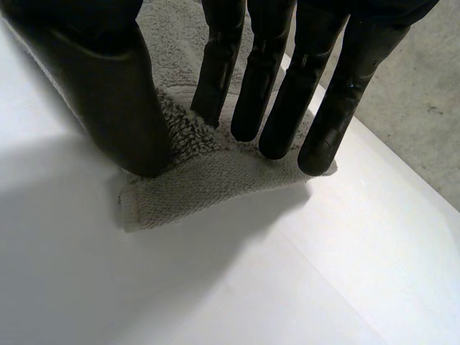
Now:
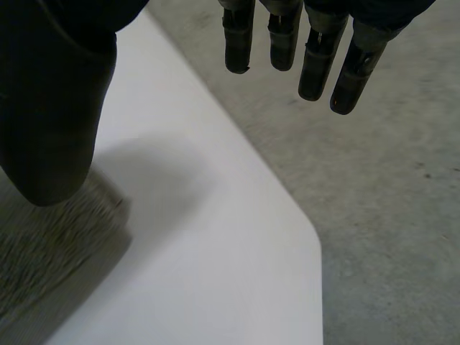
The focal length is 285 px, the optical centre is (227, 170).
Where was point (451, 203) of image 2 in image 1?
out of view
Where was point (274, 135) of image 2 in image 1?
[415, 140]
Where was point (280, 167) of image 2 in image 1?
[424, 167]
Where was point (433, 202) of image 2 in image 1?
out of view
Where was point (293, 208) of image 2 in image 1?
[446, 203]
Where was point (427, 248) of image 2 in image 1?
out of view
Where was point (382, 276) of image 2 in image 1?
out of view
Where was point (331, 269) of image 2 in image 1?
out of view
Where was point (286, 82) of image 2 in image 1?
[423, 93]
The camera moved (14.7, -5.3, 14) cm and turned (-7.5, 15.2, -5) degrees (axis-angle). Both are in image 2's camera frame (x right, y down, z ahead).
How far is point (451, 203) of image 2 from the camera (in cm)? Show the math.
In image 1: out of view, so can't triangulate
Depth by eye: about 46.7 cm
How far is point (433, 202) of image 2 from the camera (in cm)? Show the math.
In image 1: out of view, so can't triangulate
Depth by eye: about 47.5 cm
